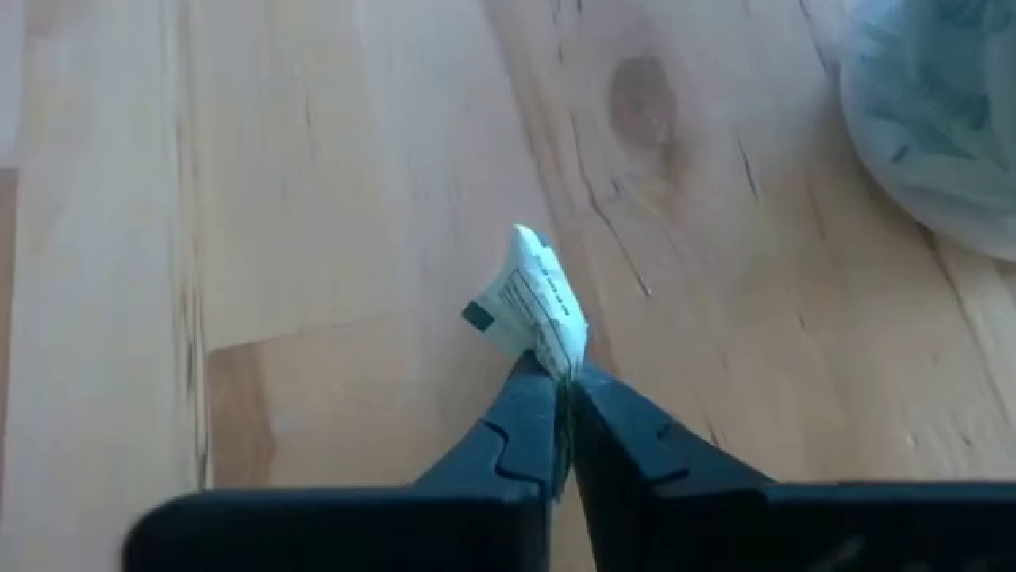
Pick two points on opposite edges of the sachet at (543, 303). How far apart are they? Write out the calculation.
Actual size ≈ 1.7 cm
Opposite edges: (513, 353), (563, 272)
Apparent size = √((563 - 513)² + (353 - 272)²) = 95 px
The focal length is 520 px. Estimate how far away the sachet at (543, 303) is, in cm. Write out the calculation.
Depth = focal length · actual size / apparent size = 520 · 1.7 / 95 = 9.3 cm
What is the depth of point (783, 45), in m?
0.11
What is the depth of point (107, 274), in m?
0.10
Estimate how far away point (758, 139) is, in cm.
10.2
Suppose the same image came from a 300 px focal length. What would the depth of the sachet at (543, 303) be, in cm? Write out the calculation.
Depth = focal length · actual size / apparent size = 300 · 1.7 / 95 = 5.4 cm
